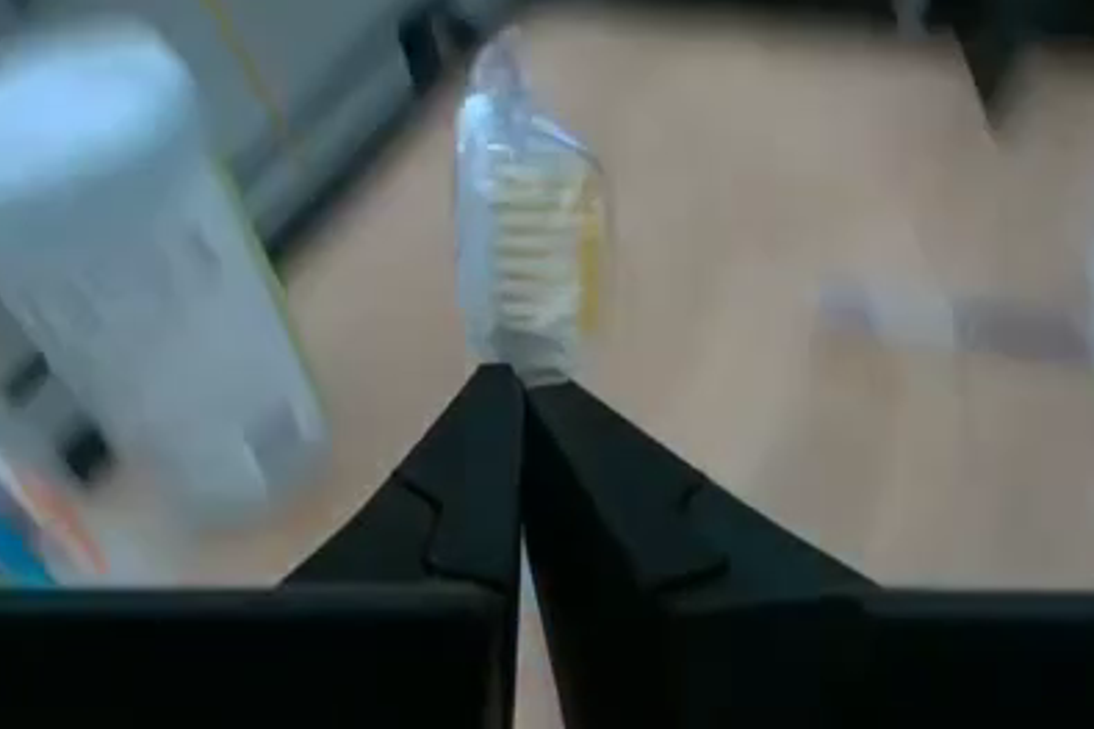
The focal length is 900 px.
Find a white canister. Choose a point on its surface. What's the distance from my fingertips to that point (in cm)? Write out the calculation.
Where the fingertips would meet: pixel (511, 396), depth ≈ 11.0 cm
White canister: pixel (67, 170), depth ≈ 30.1 cm
Ahead = object depth − fingertip depth = 30.1 − 11.0 = 19.1 cm
Right of the fingertips ≈ -13.1 cm
Down from the fingertips ≈ -4.2 cm
Straight-line distance = √(ahead² + right² + down²) = √(19.1² + (-13.1)² + (-4.2)²) = 23.5 cm
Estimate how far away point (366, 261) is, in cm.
55.1
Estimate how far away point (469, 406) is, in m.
0.093
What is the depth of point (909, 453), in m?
0.386
